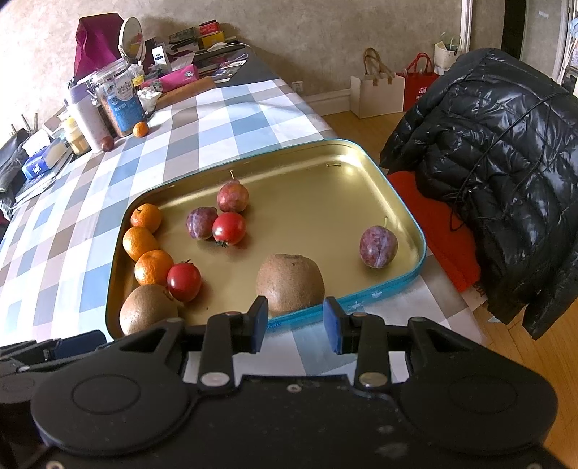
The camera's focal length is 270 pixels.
If this photo were placed immediately to the left of another photo, would the lone plum be closer to the join than to this photo's outer edge? Answer: yes
To push the lone plum off the nearer of the photo's left and right edges, which side of it do I poke, left or right? Answer: left
